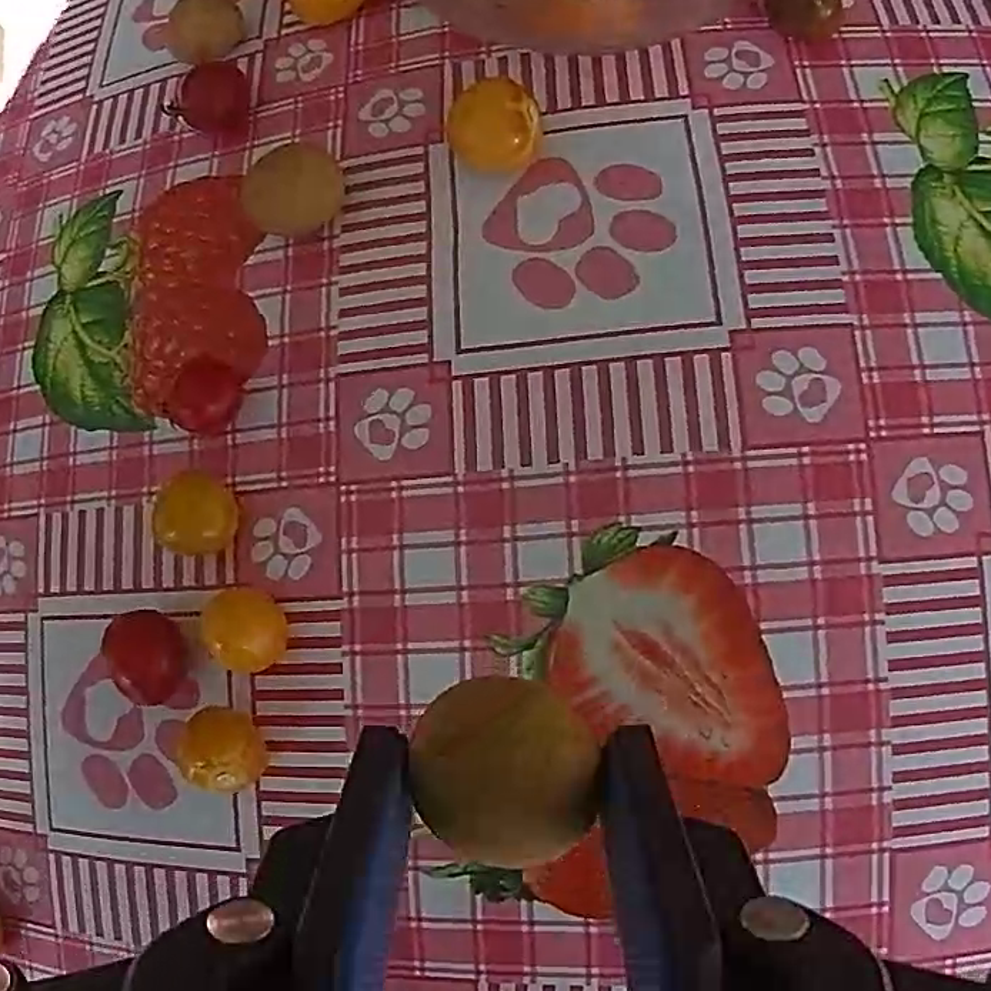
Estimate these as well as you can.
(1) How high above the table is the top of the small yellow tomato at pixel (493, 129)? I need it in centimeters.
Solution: Its top is 2.1 centimeters up.
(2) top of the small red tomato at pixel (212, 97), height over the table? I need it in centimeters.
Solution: Its top is 1.8 centimeters up.
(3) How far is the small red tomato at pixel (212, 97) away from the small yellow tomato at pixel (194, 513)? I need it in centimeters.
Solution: They're about 12.5 centimeters apart.
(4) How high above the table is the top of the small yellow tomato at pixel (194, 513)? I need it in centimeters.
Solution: It reaches 1.6 centimeters.
